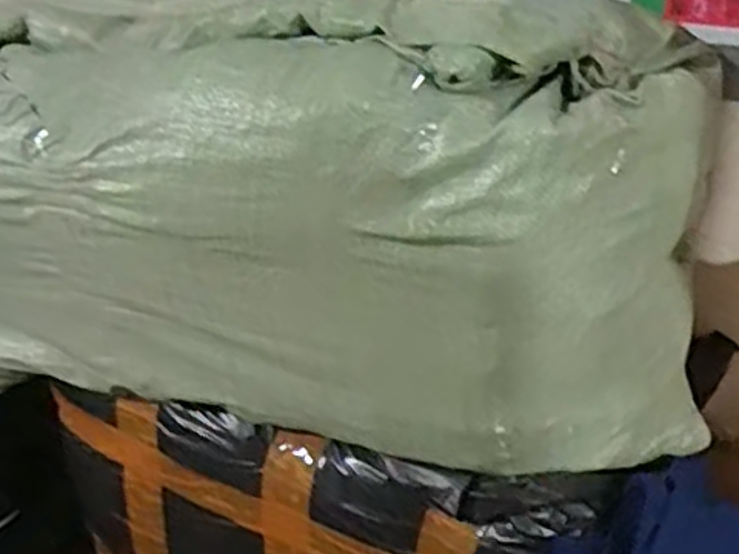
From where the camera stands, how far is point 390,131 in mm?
538

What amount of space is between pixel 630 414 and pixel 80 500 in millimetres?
682

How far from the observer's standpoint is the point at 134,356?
683 millimetres

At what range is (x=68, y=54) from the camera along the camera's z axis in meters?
0.65

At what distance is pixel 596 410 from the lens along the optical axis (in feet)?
2.09

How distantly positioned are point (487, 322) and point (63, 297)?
0.33 meters

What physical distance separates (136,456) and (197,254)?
284 millimetres

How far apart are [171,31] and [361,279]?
0.23m

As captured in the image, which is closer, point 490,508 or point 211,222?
point 211,222

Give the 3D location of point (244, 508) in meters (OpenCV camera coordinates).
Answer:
(-0.108, 0.200, 0.760)

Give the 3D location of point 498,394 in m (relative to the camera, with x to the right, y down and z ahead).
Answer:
(0.089, 0.081, 0.607)

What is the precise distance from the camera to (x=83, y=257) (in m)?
0.64

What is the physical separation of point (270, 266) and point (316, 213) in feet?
0.18

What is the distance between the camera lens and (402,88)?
1.747ft

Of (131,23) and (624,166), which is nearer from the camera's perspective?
(624,166)

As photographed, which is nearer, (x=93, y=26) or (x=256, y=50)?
(x=256, y=50)

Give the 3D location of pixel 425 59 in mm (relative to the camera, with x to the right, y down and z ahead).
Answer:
(35, -135, 550)

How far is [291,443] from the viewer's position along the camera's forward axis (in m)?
0.73

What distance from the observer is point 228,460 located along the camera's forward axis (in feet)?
2.46

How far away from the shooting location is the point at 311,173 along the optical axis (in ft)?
1.82

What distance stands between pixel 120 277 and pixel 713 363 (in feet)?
1.70
